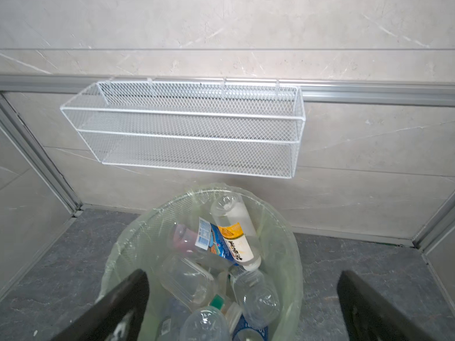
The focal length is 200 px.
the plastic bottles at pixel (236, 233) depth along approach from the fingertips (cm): 18.6
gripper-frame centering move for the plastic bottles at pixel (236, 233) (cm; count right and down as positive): (-0.8, 15.7)
